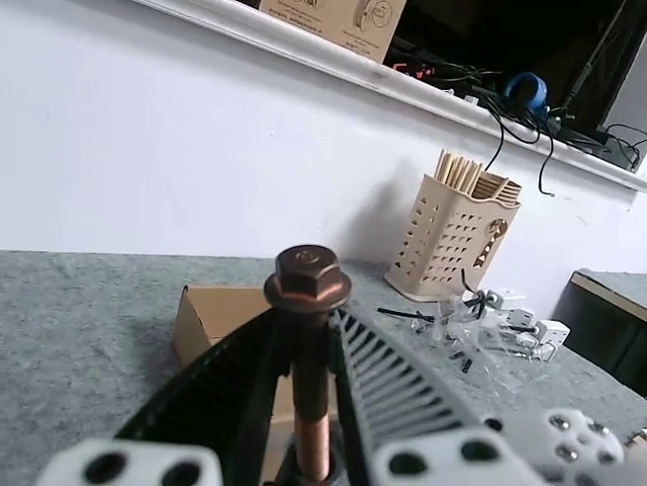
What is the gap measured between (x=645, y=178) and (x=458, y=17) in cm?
66.6

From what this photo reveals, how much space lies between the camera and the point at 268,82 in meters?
0.498

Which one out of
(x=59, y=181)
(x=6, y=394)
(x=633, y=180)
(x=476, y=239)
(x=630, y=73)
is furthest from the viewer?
(x=630, y=73)

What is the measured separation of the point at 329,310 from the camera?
0.114 m

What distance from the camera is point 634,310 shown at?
3.411 feet

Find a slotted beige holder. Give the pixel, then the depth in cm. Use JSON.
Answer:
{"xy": [453, 236], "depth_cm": 60.5}

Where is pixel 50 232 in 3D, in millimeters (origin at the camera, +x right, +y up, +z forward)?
(-261, 11, 437)

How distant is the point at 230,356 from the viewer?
0.105m

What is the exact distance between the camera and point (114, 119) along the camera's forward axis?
42.8 centimetres

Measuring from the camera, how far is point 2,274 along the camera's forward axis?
1.261 ft

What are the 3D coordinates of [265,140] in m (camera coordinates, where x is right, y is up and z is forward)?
(-0.067, 0.119, 0.524)

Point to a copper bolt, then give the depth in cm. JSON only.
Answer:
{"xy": [306, 286], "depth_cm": 11.3}

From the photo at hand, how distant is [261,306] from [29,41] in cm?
28.8

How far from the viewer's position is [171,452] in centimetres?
7.3

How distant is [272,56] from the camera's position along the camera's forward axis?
1.603 feet

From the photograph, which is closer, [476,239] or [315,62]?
[315,62]

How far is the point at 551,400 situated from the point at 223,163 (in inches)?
17.03

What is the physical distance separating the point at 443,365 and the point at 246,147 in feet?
1.050

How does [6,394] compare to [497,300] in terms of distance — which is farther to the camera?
[497,300]
